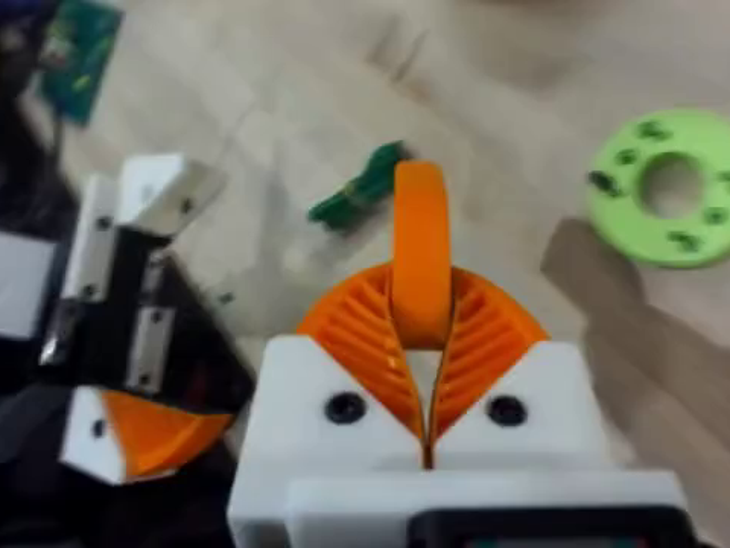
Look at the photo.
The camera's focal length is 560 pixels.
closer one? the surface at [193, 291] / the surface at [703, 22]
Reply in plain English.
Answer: That's the surface at [703, 22].
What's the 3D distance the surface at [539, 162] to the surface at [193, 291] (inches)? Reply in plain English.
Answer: roughly 14.8 in
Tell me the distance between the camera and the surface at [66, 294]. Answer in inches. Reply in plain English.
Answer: Somewhere near 12.4 in.
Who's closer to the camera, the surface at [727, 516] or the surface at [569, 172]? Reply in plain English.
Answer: Looks like the surface at [727, 516].
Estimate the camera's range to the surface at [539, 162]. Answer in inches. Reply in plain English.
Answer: 14.4 in, roughly.
